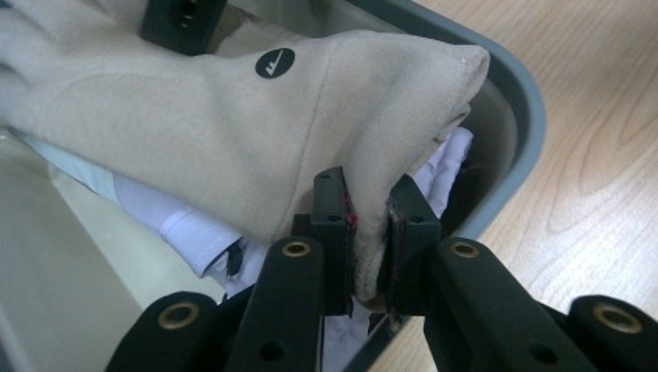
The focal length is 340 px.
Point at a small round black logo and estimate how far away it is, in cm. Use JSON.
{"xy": [275, 62], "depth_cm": 9.9}
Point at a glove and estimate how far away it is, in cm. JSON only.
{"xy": [222, 127], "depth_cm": 9.8}
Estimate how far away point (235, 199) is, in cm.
9.8
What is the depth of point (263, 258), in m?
0.10
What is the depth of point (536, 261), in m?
0.17
